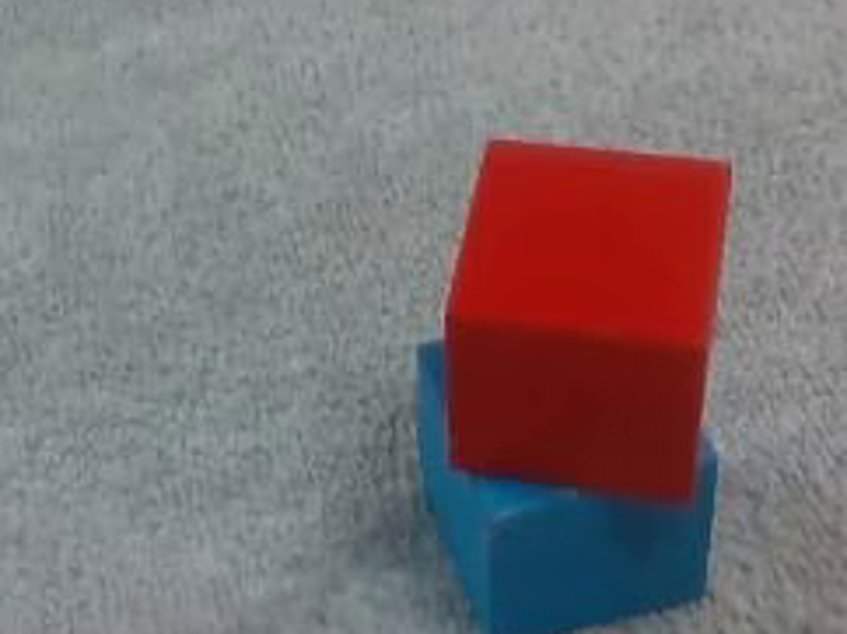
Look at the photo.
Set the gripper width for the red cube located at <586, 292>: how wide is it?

34 mm.

